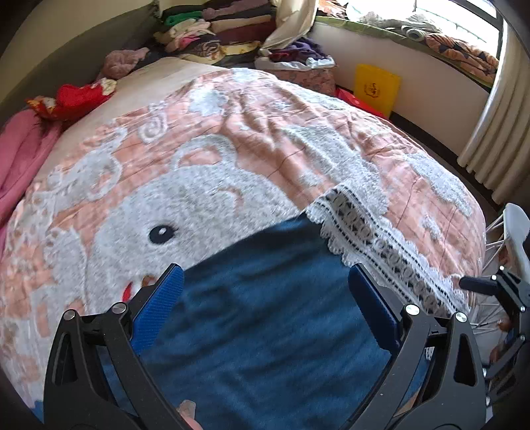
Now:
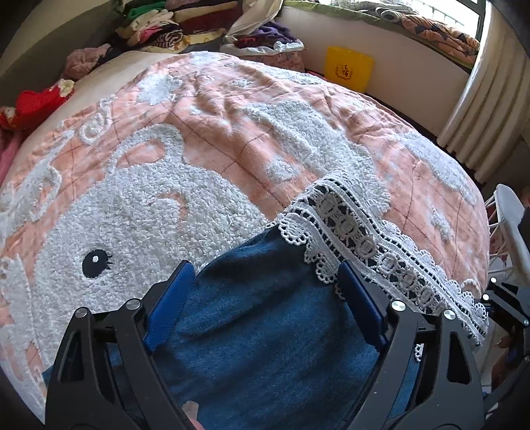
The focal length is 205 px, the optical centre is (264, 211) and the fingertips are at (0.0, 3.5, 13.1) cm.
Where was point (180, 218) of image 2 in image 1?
[237, 205]
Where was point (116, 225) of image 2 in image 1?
[182, 207]
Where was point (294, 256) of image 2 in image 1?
[314, 231]
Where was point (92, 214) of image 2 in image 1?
[158, 198]
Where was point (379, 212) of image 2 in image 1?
[378, 212]
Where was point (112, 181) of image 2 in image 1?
[176, 175]
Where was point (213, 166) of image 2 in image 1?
[260, 172]
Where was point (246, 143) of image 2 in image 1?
[286, 157]
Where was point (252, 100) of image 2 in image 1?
[289, 121]
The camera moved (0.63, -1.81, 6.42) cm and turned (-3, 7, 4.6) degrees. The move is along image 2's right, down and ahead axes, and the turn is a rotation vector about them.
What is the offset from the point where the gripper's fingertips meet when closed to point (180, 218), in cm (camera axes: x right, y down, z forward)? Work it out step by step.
In image 1: (237, 205)
Lens distortion: too large to triangulate
Estimated depth ≈ 13.7 cm
Right of the camera ≈ -6.0 cm
Down from the camera ≈ 0.5 cm
From the fingertips = (right, down, depth) − fingertips = (-6.0, 0.5, 13.7) − (0.0, 3.5, 13.1) = (-6.0, -3.0, 0.6) cm
Would closing now pinch that exact spot? no
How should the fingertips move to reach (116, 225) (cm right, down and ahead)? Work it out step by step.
In image 1: (182, 207)
Lens distortion: too large to triangulate
Estimated depth ≈ 13.6 cm
Right of the camera ≈ -12.2 cm
Down from the camera ≈ 1.2 cm
From the fingertips = (right, down, depth) − fingertips = (-12.2, 1.2, 13.6) − (0.0, 3.5, 13.1) = (-12.2, -2.3, 0.5) cm
Would closing now pinch that exact spot? no
